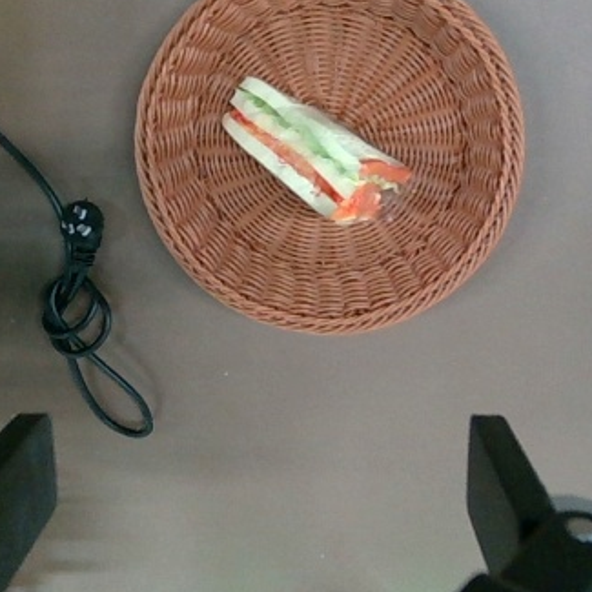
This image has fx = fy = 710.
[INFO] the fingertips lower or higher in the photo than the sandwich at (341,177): Lower
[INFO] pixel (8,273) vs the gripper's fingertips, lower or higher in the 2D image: Higher
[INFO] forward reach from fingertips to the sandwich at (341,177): 31.5 centimetres
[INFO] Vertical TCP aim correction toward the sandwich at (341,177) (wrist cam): Up
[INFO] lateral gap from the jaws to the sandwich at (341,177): Right by 2.8 centimetres
